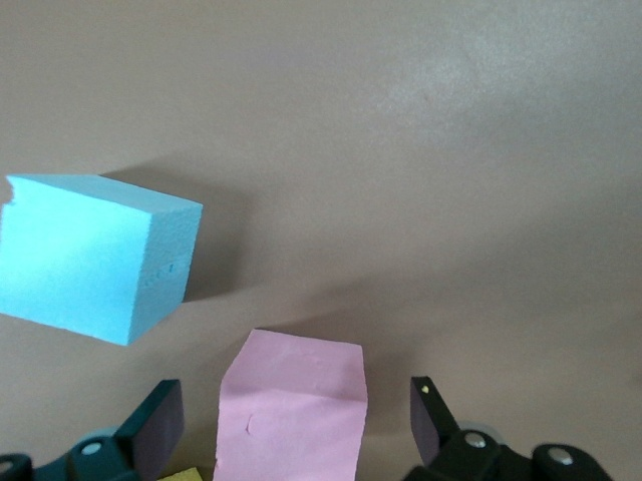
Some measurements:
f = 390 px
[request] Judging by the photo, is the cyan block at pixel (96, 250) left of the gripper fingertips or right of them?
[reply] left
[request] which direction does the pale pink block at pixel (293, 406) need to be dragged to reach the cyan block at pixel (96, 250), right or left?
[reply] left
[request] Direction in the image for moving the cyan block at pixel (96, 250) to the pale pink block at pixel (293, 406)? Answer up or down.
[reply] down
